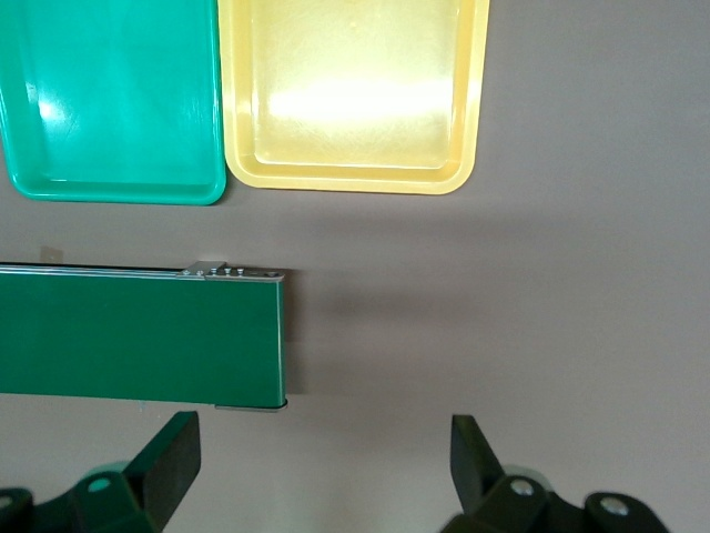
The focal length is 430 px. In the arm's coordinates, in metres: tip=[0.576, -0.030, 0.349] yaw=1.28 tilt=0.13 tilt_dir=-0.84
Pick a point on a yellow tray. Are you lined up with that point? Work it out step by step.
Yellow tray: at (355, 89)
Spot straight below the gripper: (366, 251)
Error right in the picture ~ -0.010 m
Error up in the picture ~ 0.177 m
Picture right, in the arm's axes = (cos(yaw), sin(yaw)) = (cos(1.28), sin(1.28)) = (0.287, 0.958)
Picture up, in the arm's axes = (-sin(yaw), cos(yaw)) = (-0.958, 0.287)
Move = error right * picture right + error up * picture up = -0.010 * (0.287, 0.958) + 0.177 * (-0.958, 0.287) = (-0.172, 0.041) m
Target = tip + move = (0.576, -0.030) + (-0.172, 0.041) = (0.404, 0.011) m
Distance to move = sqrt((-0.172)**2 + 0.041**2) = 0.177 m
Lined up (within 0.02 m)? 0.177 >= 0.02, so no
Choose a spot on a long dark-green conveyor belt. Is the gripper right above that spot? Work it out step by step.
Long dark-green conveyor belt: at (140, 339)
Spot straight below the gripper: (366, 251)
Error right in the picture ~ -0.250 m
Error up in the picture ~ -0.087 m
Picture right, in the arm's axes = (cos(yaw), sin(yaw)) = (cos(1.28), sin(1.28)) = (0.287, 0.958)
Picture up, in the arm's axes = (-sin(yaw), cos(yaw)) = (-0.958, 0.287)
Move = error right * picture right + error up * picture up = -0.250 * (0.287, 0.958) + (-0.087) * (-0.958, 0.287) = (0.012, -0.264) m
Target = tip + move = (0.576, -0.030) + (0.012, -0.264) = (0.588, -0.294) m
Distance to move = sqrt(0.012**2 + (-0.264)**2) = 0.264 m
Lined up (within 0.02 m)? 0.264 >= 0.02, so no
